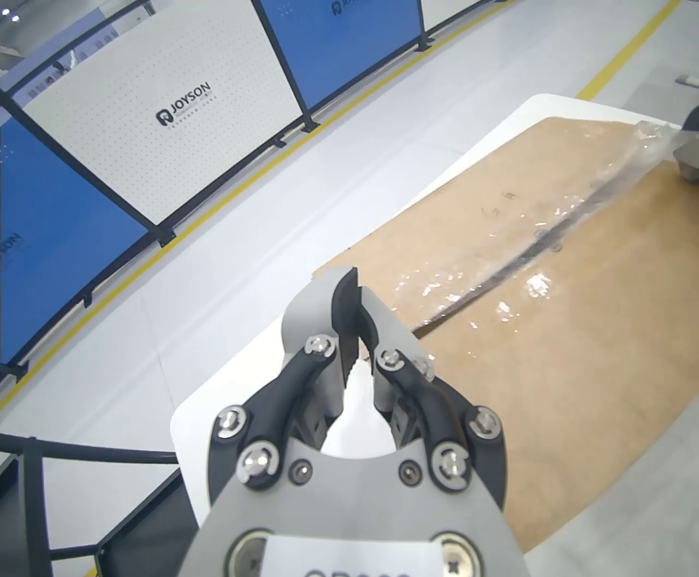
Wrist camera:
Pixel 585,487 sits 0.12 m from the camera.
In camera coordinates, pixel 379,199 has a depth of 1.45 m.
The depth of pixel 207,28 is 1.45 m.
